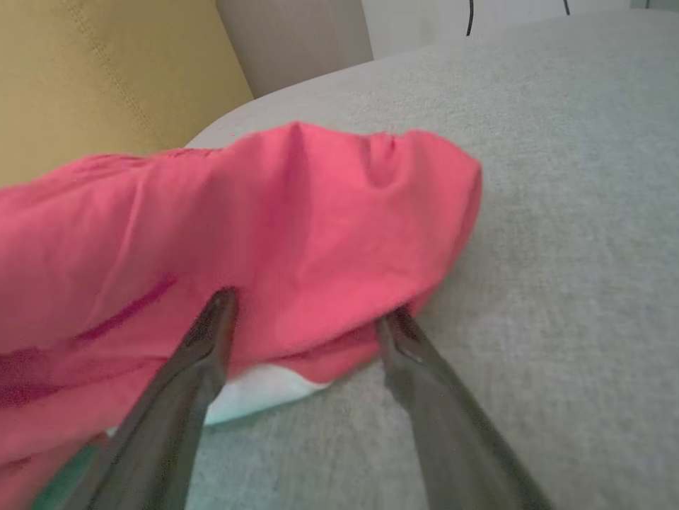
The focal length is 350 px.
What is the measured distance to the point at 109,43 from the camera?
395 mm

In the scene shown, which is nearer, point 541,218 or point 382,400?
point 382,400

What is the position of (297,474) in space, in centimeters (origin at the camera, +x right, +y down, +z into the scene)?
(-1.1, 6.0, 9.0)

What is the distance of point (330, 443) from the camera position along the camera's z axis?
3.67 inches

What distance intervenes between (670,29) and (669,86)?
9.5cm

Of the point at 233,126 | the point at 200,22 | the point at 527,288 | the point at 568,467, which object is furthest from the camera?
the point at 200,22

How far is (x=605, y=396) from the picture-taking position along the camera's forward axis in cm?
9.0

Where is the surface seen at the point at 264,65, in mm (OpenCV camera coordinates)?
(-145, -364, 665)

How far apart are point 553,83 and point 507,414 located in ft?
0.69

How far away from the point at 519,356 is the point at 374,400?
0.140ft

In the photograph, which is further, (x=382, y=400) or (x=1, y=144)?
(x=1, y=144)

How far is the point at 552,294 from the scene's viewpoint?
0.11 m

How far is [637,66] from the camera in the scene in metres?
0.21

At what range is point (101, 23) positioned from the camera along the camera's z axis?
1.258ft

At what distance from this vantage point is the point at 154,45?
17.07 inches

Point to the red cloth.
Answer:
(274,213)

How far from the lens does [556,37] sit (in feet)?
0.90

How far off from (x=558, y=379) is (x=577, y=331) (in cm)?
1.7
